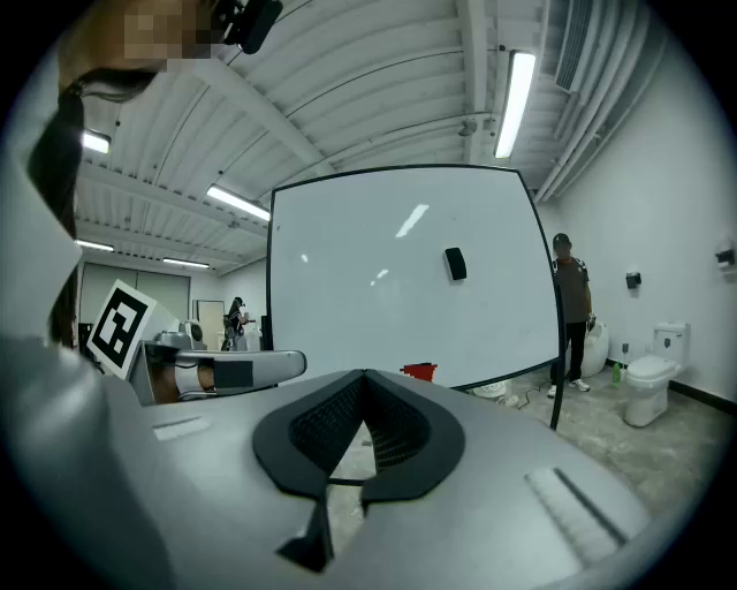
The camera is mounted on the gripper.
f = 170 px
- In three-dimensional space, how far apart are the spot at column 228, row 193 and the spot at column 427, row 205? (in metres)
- Approximately 2.17 metres
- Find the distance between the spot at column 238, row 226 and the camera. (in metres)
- Approximately 2.43 metres
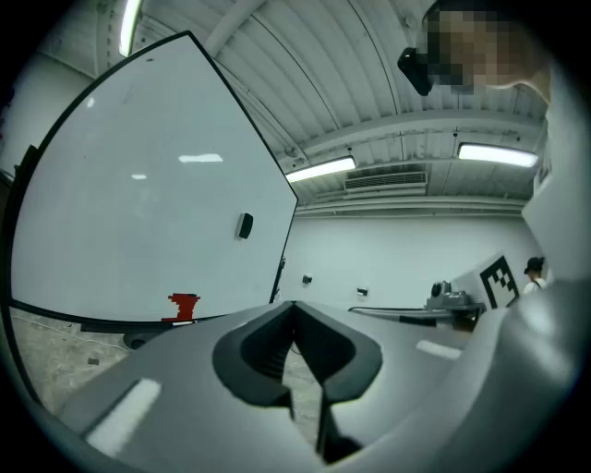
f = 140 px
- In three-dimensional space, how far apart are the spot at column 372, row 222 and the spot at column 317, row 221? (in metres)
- Approximately 1.20 metres
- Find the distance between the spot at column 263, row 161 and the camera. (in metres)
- Approximately 0.65 metres
